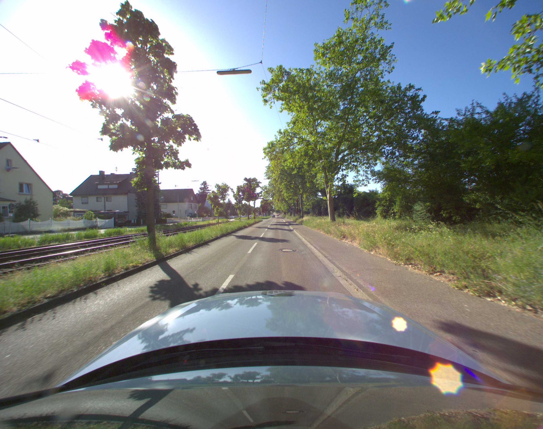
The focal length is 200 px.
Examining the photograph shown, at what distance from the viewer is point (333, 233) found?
11485 mm

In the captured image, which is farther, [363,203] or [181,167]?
[363,203]

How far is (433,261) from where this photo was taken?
4.83 meters

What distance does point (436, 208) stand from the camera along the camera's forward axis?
12.9 m

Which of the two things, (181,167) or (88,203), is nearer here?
(181,167)

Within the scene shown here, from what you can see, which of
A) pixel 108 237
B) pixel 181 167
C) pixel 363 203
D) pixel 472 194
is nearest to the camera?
pixel 181 167

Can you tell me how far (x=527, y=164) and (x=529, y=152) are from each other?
2.07 feet

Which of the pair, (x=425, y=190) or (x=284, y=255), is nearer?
(x=284, y=255)

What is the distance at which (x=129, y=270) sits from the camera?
5.44m

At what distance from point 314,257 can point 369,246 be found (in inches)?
87.6

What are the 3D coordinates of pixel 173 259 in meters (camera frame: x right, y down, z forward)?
(-3.57, 1.60, 7.13)

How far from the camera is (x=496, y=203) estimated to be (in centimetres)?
925

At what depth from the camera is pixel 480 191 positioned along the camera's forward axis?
33.5ft

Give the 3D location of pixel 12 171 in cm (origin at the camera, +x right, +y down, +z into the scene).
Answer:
(-3046, -480, 2354)

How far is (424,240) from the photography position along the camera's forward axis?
573 centimetres

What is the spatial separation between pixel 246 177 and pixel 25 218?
28.0m

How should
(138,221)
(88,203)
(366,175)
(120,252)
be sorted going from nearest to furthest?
1. (120,252)
2. (366,175)
3. (138,221)
4. (88,203)

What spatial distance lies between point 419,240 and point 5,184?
38.7 meters

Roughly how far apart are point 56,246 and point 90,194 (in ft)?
129

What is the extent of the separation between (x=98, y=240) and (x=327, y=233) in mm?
15436

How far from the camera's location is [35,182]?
25.8m

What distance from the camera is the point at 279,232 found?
17.7 metres

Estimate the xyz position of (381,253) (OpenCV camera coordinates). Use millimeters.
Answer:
(3351, 1255, 6390)
